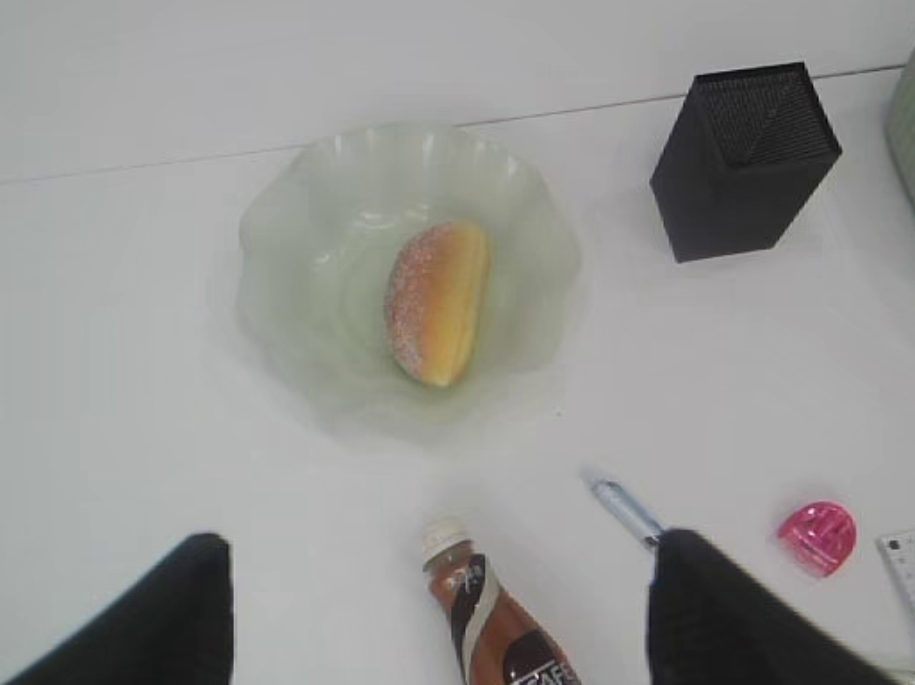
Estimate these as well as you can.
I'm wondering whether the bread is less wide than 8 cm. yes
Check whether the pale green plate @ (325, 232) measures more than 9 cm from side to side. yes
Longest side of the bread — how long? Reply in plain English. A ruler laid along the bread would read about 11 cm.
